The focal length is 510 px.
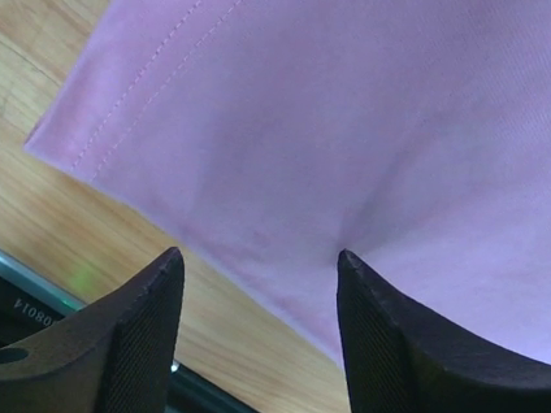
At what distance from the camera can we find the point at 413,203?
14.1 centimetres

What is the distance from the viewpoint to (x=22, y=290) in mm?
181

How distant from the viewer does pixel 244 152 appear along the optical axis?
0.137 m

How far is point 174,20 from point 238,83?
0.021 m

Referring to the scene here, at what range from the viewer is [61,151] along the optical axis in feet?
0.472

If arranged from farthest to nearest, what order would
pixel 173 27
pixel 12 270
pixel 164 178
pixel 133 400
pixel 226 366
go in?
pixel 226 366, pixel 12 270, pixel 164 178, pixel 173 27, pixel 133 400

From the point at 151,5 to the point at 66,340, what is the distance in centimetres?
7.6

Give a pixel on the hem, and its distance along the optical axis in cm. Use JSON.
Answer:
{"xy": [228, 260], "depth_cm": 16.2}

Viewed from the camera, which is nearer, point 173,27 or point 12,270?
point 173,27

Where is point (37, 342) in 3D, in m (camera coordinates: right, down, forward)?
(-0.039, 0.022, 0.083)

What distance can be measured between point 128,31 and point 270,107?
39 mm

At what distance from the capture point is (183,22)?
0.117 metres

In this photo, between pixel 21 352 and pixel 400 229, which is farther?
pixel 400 229

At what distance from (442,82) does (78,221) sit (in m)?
0.115

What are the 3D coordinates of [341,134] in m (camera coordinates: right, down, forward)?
(0.017, -0.019, 0.131)

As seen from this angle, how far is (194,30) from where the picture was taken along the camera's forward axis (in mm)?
118

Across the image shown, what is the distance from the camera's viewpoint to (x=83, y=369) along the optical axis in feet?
0.225

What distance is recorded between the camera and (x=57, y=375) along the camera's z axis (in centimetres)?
6.2
